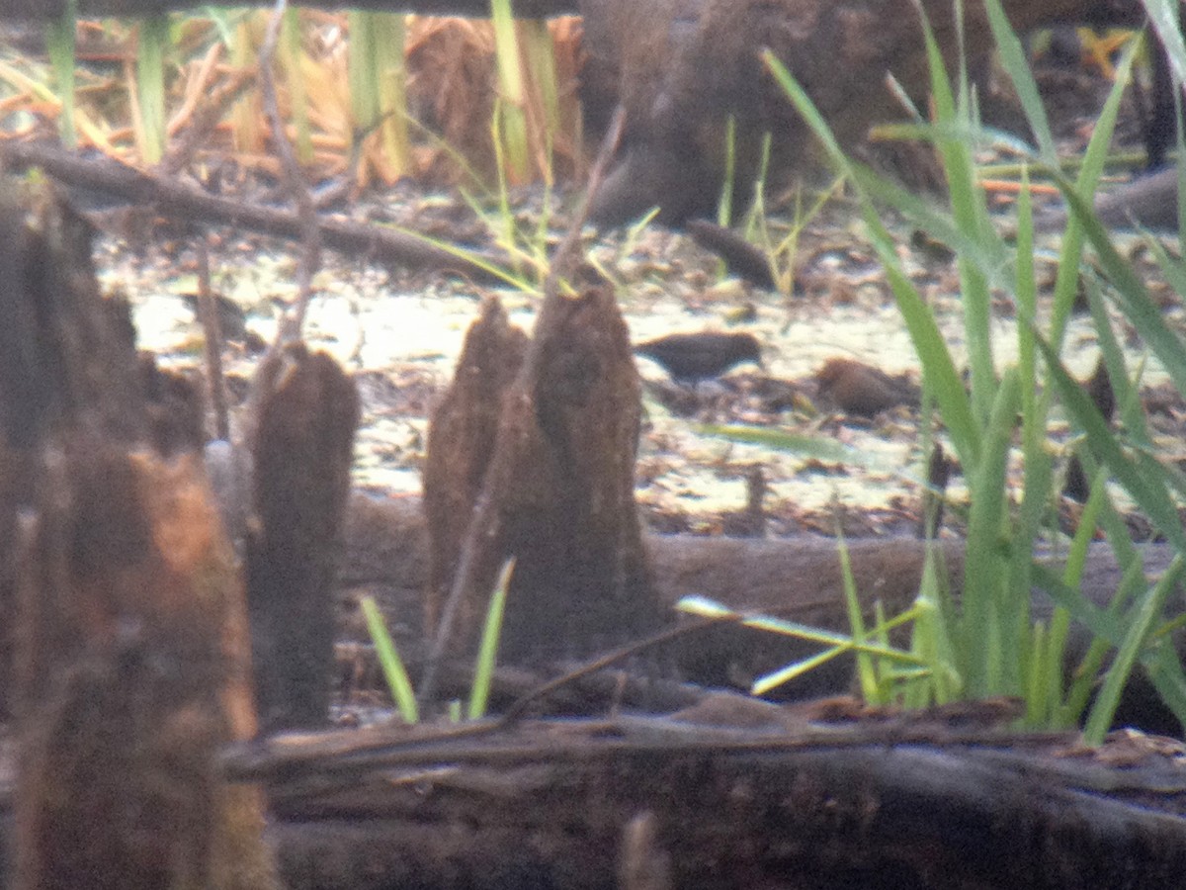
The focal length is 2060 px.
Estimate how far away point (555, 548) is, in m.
3.155
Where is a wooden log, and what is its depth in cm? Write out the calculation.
Pixel: (296, 529)
Opposite edges: (283, 729), (303, 348)
Size in the image = sqrt((303 - 283)^2 + (729 - 348)^2) = 382 px
True size: about 52.9 cm
Depth = focal length * true size / size in the image = 2060 * 52.9 / 382 = 285.3 cm
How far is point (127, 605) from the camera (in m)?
2.137
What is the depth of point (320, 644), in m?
2.844
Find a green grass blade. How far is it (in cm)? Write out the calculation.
Pixel: (490, 645)
Opposite edges: (473, 719), (509, 559)
Size in the image = sqrt((509 - 473)^2 + (719 - 559)^2) = 164 px
True size: about 21.9 cm
Depth = focal length * true size / size in the image = 2060 * 21.9 / 164 = 275.1 cm
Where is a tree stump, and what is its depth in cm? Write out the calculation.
Pixel: (542, 483)
Opposite edges: (535, 654), (550, 298)
Size in the image = sqrt((550 - 535)^2 + (654 - 298)^2) = 356 px
True size: about 54.4 cm
Depth = focal length * true size / size in the image = 2060 * 54.4 / 356 = 314.8 cm
